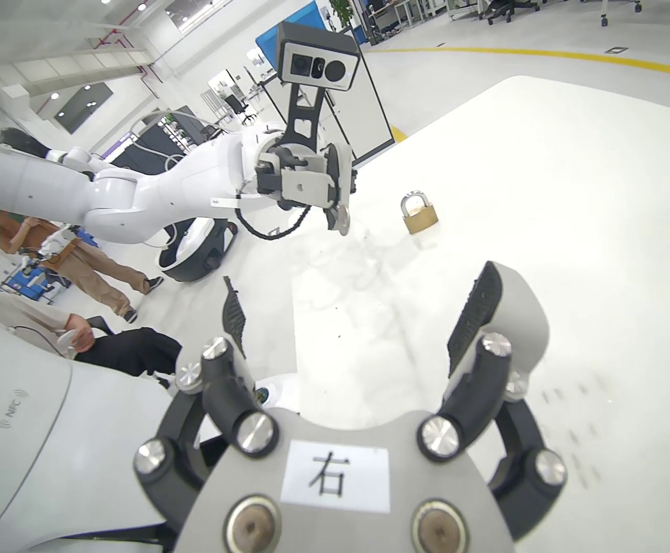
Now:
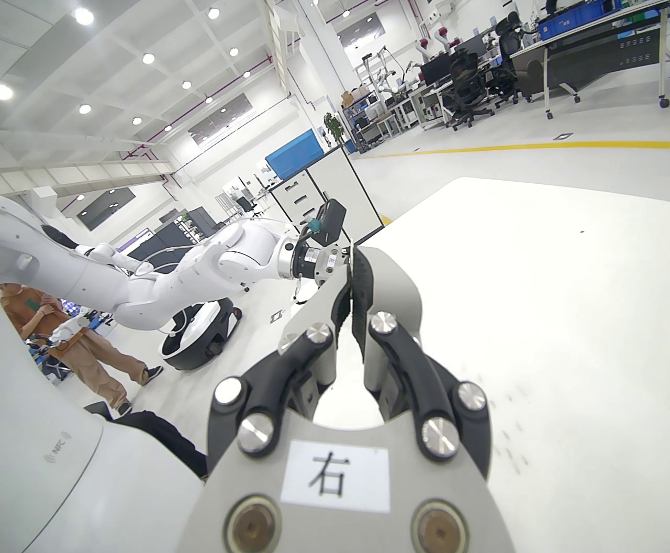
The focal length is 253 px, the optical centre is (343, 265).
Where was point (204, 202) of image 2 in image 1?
[188, 100]
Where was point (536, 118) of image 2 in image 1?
[587, 23]
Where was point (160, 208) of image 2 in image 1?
[142, 107]
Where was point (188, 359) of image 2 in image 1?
[186, 272]
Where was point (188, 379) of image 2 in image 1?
[189, 290]
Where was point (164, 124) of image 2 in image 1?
[136, 2]
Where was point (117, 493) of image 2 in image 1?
[92, 453]
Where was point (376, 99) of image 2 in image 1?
out of view
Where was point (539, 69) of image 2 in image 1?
out of view
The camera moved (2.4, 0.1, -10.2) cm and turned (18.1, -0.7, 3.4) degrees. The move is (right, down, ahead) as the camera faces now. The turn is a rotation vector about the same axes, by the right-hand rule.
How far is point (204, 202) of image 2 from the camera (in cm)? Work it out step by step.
Match in image 1: (188, 100)
Lens distortion: too large to triangulate
Estimated depth ≈ 631.1 cm
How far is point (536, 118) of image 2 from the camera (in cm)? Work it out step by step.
Match in image 1: (587, 23)
Lens distortion: too large to triangulate
Estimated depth ≈ 266.8 cm
